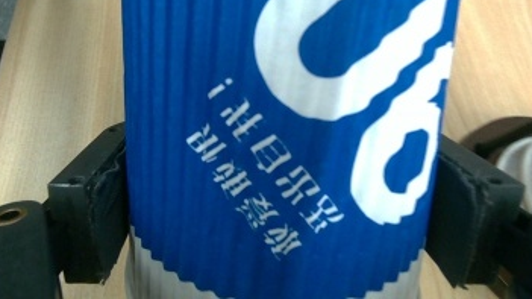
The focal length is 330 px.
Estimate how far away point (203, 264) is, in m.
0.06
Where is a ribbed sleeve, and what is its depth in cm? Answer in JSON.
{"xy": [281, 108], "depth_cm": 5.1}
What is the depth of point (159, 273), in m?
0.07
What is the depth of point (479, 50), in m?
0.22
